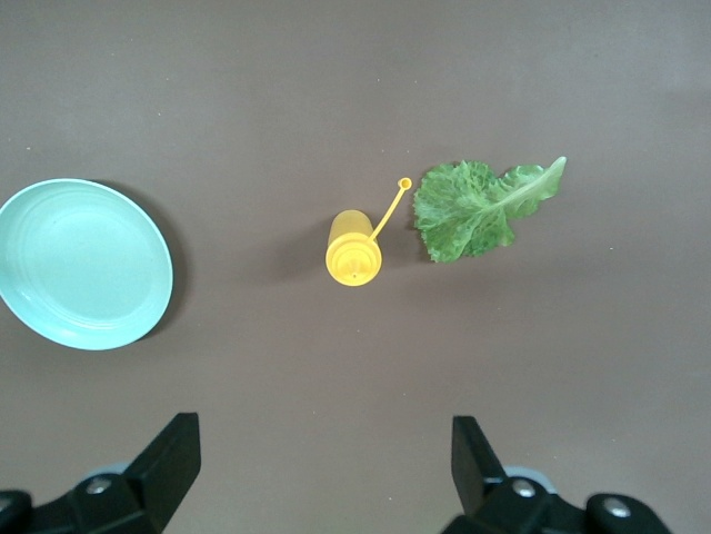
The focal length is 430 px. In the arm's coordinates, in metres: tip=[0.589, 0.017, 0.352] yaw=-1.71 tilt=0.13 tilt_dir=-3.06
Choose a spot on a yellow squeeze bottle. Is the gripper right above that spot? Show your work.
Yellow squeeze bottle: pixel (353, 258)
Spot straight below the gripper: (335, 280)
Error right in the picture ≈ 0.015 m
Error up in the picture ≈ 0.019 m
Picture right, in the arm's axes = (cos(yaw), sin(yaw)) = (cos(-1.71), sin(-1.71)) = (-0.139, -0.990)
Picture up, in the arm's axes = (-sin(yaw), cos(yaw)) = (0.990, -0.139)
Move = error right * picture right + error up * picture up = 0.015 * (-0.139, -0.990) + 0.019 * (0.990, -0.139) = (0.017, -0.017) m
Goal = tip + move = (0.589, 0.017) + (0.017, -0.017) = (0.606, 0.000) m
Length of the move = sqrt(0.017^2 + (-0.017)^2) = 0.024 m
Lined up (within 0.02 m)? 0.024 >= 0.02, so no
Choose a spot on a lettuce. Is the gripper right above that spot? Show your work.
Lettuce: pixel (464, 206)
Spot straight below the gripper: (335, 280)
Error right in the picture ≈ 0.144 m
Error up in the picture ≈ 0.048 m
Picture right, in the arm's axes = (cos(yaw), sin(yaw)) = (cos(-1.71), sin(-1.71)) = (-0.139, -0.990)
Picture up, in the arm's axes = (-sin(yaw), cos(yaw)) = (0.990, -0.139)
Move = error right * picture right + error up * picture up = 0.144 * (-0.139, -0.990) + 0.048 * (0.990, -0.139) = (0.028, -0.149) m
Goal = tip + move = (0.589, 0.017) + (0.028, -0.149) = (0.617, -0.132) m
Length of the move = sqrt(0.028^2 + (-0.149)^2) = 0.152 m
Lined up (within 0.02 m)? 0.152 >= 0.02, so no
